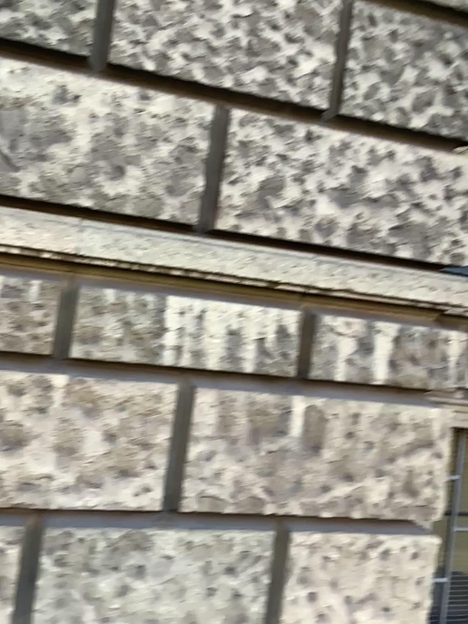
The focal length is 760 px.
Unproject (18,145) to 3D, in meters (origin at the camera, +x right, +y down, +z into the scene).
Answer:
(-0.71, -0.55, 2.52)

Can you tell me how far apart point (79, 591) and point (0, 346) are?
0.88 m

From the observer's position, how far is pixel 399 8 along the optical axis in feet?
9.46

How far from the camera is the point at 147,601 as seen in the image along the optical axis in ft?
9.06

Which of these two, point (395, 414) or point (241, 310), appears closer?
point (241, 310)

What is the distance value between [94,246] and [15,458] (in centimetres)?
75

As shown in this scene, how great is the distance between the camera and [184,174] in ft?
8.85

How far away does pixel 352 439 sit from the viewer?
2.94 metres

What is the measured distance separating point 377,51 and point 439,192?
23.5 inches

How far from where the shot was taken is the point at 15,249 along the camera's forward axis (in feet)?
8.32

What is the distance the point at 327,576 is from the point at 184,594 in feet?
1.82

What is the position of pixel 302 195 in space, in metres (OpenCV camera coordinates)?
(0.26, -0.44, 2.83)

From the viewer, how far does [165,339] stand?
2.71m

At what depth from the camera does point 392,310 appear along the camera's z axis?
2991 mm

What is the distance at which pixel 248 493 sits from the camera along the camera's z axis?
9.32 feet

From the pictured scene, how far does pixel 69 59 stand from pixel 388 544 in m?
2.15

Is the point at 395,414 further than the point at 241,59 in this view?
Yes

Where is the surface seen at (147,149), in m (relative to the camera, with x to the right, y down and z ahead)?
(-0.30, -0.57, 2.65)

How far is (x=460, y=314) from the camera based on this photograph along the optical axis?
10.3ft

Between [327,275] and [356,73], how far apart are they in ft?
2.56
